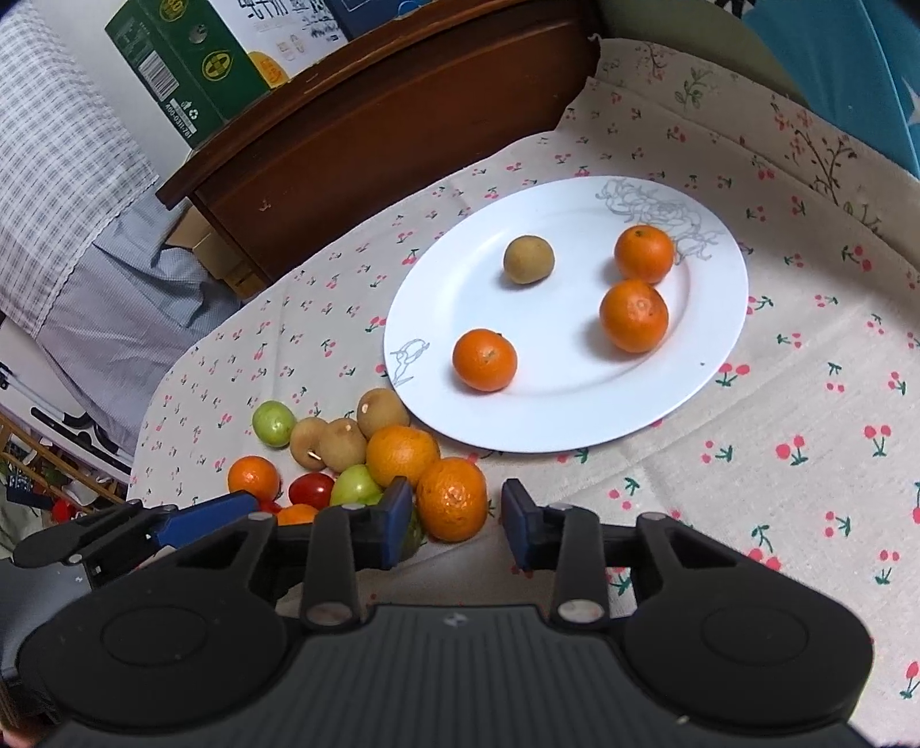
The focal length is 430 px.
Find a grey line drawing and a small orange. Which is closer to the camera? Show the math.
Grey line drawing: at (627, 198), depth ≈ 24.0 cm
Small orange: at (452, 502), depth ≈ 16.1 cm
Compare the depths: 16.1 < 24.0
Answer: small orange
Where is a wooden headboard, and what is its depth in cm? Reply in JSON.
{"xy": [426, 94], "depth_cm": 33.1}
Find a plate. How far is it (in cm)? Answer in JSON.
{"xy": [576, 393], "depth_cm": 18.4}
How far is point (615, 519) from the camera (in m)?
0.149
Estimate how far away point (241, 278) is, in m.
0.609
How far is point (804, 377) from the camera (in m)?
0.138
